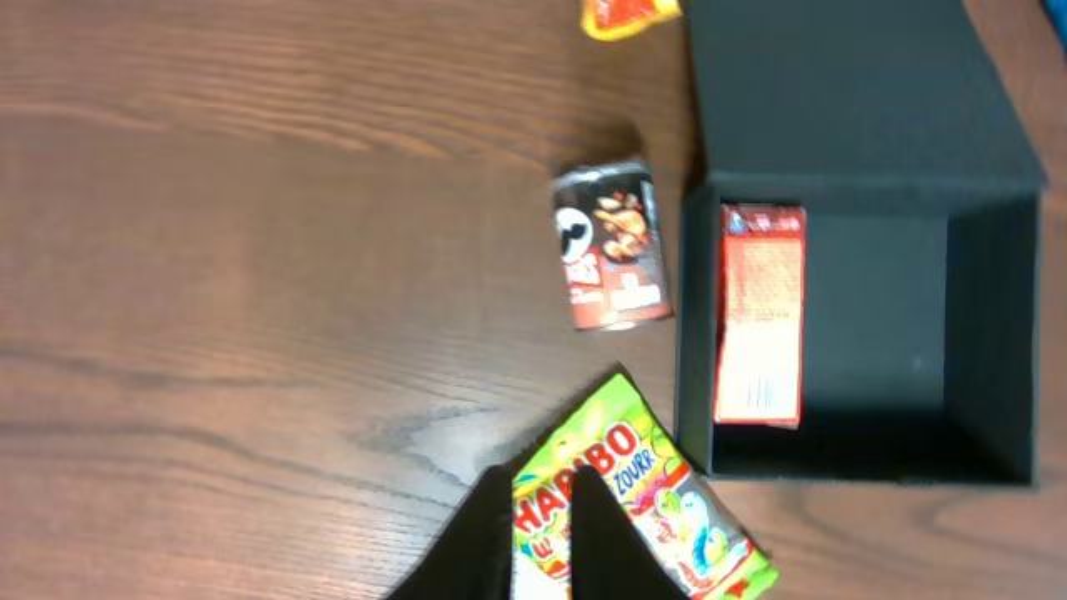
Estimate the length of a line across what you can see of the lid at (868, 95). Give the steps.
Physical size ≈ 18.4 cm
Edges: (699, 95), (1004, 95)
Apparent size = 1004 − 699 = 305 px
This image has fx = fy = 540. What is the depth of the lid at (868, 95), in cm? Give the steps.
Depth = focal length × physical size / apparent size = 540 × 18.4 / 305 = 32.6 cm
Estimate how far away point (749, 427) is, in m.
0.394
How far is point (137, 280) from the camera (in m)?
0.418
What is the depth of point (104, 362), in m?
0.419
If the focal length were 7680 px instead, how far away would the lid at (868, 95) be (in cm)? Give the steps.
Depth = focal length × physical size / apparent size = 7680 × 18.4 / 305 = 463.3 cm
